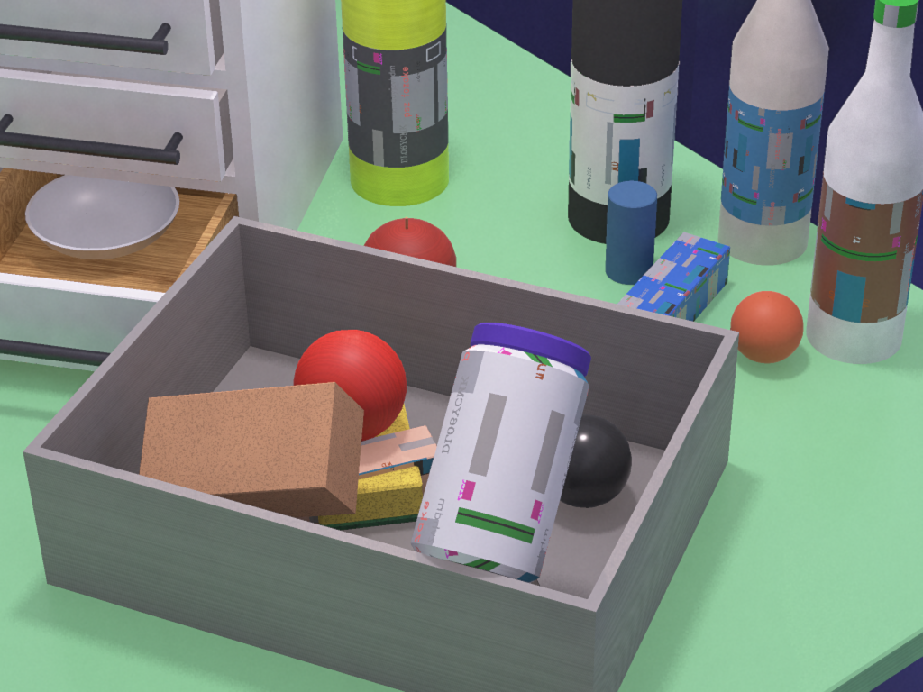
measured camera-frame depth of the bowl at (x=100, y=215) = 5.8 ft
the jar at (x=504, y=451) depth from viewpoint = 4.2 ft
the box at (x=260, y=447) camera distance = 4.5 ft
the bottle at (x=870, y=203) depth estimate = 5.0 ft
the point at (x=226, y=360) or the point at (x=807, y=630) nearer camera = the point at (x=807, y=630)
